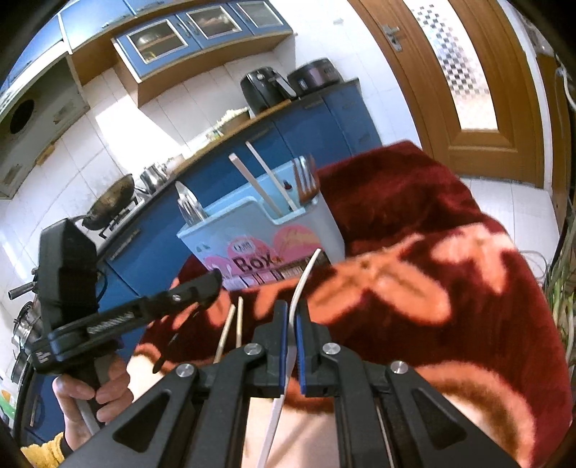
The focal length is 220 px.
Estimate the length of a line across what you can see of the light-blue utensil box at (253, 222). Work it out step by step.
Physical size ~ 13.3 cm
Endpoints: (235, 189), (284, 279)
Apparent size = sqrt((284 - 235)**2 + (279 - 189)**2) = 102 px
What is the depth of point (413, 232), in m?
0.230
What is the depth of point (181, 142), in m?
1.048
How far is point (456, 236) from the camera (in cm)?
16.6
